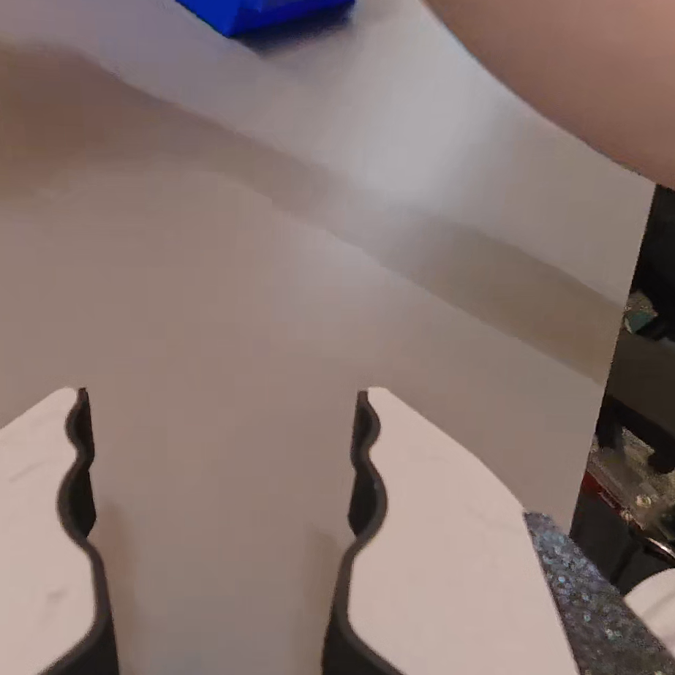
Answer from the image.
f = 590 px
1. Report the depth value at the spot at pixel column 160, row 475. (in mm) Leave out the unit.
185
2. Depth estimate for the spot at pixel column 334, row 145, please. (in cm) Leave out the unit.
38.1
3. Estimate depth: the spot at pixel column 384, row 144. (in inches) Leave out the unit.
16.1
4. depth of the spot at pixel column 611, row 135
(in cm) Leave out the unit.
27.9
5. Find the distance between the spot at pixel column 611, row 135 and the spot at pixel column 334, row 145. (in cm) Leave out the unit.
15.5
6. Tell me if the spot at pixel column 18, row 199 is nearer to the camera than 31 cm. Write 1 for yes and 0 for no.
1
